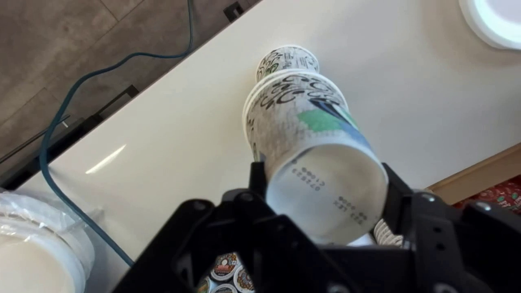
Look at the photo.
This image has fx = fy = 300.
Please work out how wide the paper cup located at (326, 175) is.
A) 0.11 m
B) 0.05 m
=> B) 0.05 m
